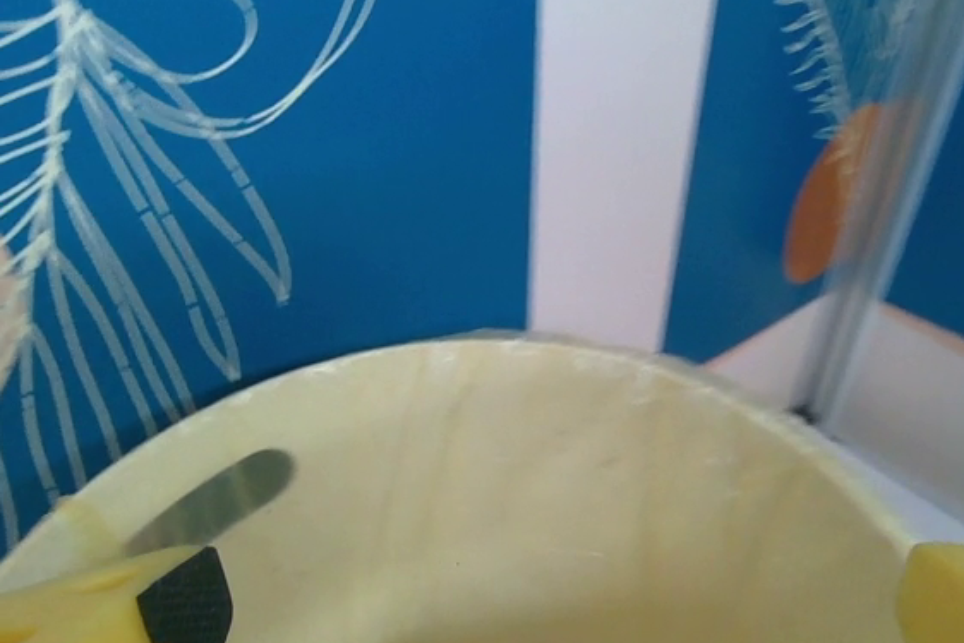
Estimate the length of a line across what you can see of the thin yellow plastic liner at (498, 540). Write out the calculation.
True span ≈ 25.2 cm
Opposite edges: (28, 540), (904, 540)
Span in pixels = 904 - 28 = 876 px
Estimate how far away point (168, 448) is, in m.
0.224
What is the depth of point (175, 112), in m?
0.225
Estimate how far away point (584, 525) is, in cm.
30.4
